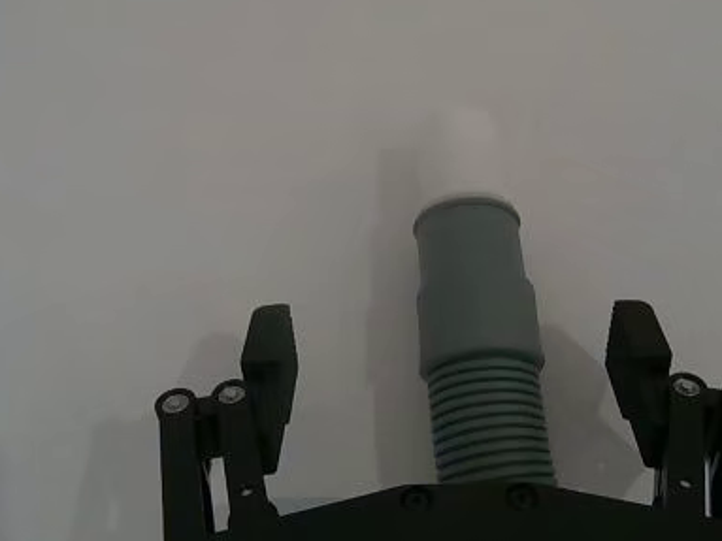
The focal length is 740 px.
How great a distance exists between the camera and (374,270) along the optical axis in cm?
18.4

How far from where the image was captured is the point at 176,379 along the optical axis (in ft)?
0.568

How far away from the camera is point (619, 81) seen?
0.200m

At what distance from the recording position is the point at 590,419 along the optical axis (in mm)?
160

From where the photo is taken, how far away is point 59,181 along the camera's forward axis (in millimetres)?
194

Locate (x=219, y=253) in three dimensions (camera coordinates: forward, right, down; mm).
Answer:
(185, -34, -4)

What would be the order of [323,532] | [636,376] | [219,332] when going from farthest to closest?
[219,332], [636,376], [323,532]

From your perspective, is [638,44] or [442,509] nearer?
[442,509]

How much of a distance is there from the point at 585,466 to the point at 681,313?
0.044 metres

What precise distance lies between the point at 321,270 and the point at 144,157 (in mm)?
57

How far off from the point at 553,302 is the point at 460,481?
0.158 feet

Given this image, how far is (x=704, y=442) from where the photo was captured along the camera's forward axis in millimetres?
134

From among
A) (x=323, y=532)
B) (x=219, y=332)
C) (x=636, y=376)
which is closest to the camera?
(x=323, y=532)

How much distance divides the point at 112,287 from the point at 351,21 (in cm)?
10.0

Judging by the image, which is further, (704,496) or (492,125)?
(492,125)

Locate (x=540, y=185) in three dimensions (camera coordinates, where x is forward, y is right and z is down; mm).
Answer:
(184, 45, -21)

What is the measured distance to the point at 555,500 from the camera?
0.352 ft

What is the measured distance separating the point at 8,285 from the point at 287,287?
66mm

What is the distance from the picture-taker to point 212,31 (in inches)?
8.42

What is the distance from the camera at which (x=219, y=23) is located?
0.705ft

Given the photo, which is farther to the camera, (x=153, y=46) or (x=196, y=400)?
(x=153, y=46)

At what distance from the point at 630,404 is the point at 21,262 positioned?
0.144 metres

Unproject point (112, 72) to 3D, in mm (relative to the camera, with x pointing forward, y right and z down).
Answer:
(208, -68, -55)
